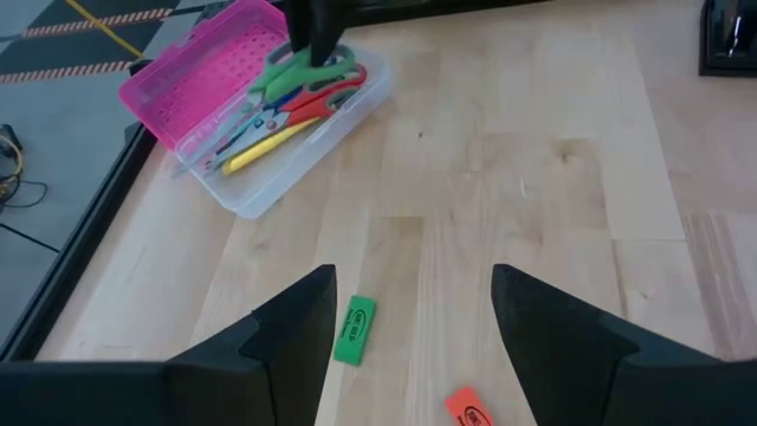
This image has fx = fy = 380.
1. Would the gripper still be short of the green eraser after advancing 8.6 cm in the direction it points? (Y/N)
Y
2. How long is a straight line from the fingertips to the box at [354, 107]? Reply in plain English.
I'd put it at 29.6 cm.
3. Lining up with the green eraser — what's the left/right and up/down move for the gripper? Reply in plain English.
3.1 cm left and 12.1 cm down, then it's aligned.
